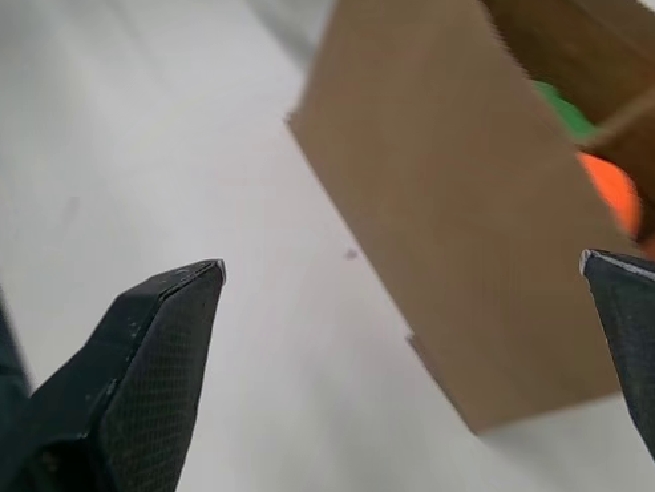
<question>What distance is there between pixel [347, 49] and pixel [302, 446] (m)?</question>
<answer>Roughly 0.177 meters.</answer>
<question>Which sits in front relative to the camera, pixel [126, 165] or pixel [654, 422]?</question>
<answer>Pixel [654, 422].</answer>
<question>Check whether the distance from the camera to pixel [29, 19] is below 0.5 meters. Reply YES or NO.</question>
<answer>YES.</answer>
